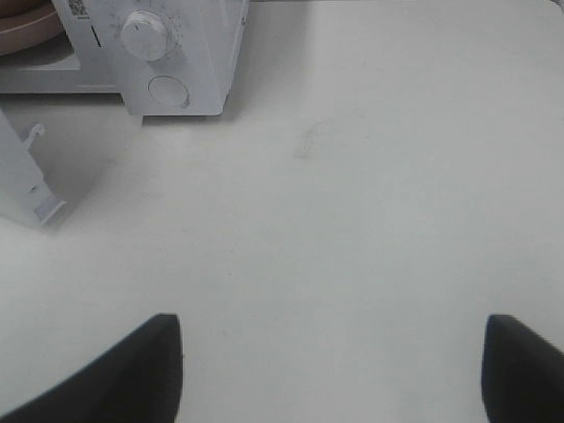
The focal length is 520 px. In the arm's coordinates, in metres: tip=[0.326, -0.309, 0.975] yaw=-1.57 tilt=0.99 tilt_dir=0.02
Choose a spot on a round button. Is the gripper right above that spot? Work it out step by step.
Round button: pixel (169, 91)
Where the gripper would land: below the image
Offset right in the image ≈ -0.152 m
Offset up in the image ≈ 0.339 m
Image right, in the arm's axes = (cos(yaw), sin(yaw)) = (cos(-1.57), sin(-1.57)) = (0.001, -1.000)
Image up, in the arm's axes = (-sin(yaw), cos(yaw)) = (1.000, 0.001)
Move = offset right * image right + offset up * image up = -0.152 * (0.001, -1.000) + 0.339 * (1.000, 0.001) = (0.339, 0.152) m
Goal = tip + move = (0.326, -0.309) + (0.339, 0.152) = (0.665, -0.157) m
Length of the move = sqrt(0.339^2 + 0.152^2) = 0.372 m
Lined up (within 0.02 m)? 0.372 >= 0.02, so no
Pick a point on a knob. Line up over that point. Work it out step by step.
Knob: pixel (146, 35)
Where the gripper would land: below the image
Offset right in the image ≈ -0.150 m
Offset up in the image ≈ 0.326 m
Image right, in the arm's axes = (cos(yaw), sin(yaw)) = (cos(-1.57), sin(-1.57)) = (0.001, -1.000)
Image up, in the arm's axes = (-sin(yaw), cos(yaw)) = (1.000, 0.001)
Move = offset right * image right + offset up * image up = -0.150 * (0.001, -1.000) + 0.326 * (1.000, 0.001) = (0.326, 0.150) m
Goal = tip + move = (0.326, -0.309) + (0.326, 0.150) = (0.652, -0.159) m
Length of the move = sqrt(0.326^2 + 0.150^2) = 0.359 m
Lined up before moving (within 0.02 m)? 0.359 >= 0.02, so no
